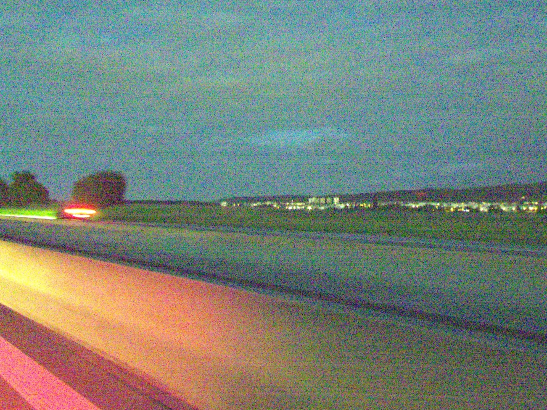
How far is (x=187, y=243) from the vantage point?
29.1 feet

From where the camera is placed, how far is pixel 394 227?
26336 mm

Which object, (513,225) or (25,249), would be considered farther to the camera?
(513,225)

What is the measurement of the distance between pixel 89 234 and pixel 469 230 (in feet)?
55.2

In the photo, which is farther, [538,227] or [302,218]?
[302,218]

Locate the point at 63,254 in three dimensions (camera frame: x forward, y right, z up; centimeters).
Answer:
(1182, -575, -132)

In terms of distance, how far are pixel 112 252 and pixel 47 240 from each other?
4.60m

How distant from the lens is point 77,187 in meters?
62.2

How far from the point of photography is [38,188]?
77845 millimetres

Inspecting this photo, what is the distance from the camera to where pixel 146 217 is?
42436 mm

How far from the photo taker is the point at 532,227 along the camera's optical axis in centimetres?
2152

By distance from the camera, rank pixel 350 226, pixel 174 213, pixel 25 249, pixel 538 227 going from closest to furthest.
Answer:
pixel 25 249 → pixel 538 227 → pixel 350 226 → pixel 174 213

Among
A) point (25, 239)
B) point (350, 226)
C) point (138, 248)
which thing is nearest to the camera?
point (138, 248)

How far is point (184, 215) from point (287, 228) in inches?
565

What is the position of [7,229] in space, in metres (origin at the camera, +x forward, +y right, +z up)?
(17.35, -10.69, -0.96)

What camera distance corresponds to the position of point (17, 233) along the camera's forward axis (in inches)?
638

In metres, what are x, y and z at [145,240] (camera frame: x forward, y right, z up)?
(9.97, -2.98, -0.80)

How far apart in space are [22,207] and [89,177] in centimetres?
2796

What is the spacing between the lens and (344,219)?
3117cm

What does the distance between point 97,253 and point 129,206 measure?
48.0m

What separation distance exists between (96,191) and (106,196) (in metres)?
1.78

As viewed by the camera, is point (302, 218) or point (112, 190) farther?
point (112, 190)

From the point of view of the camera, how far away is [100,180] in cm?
5777
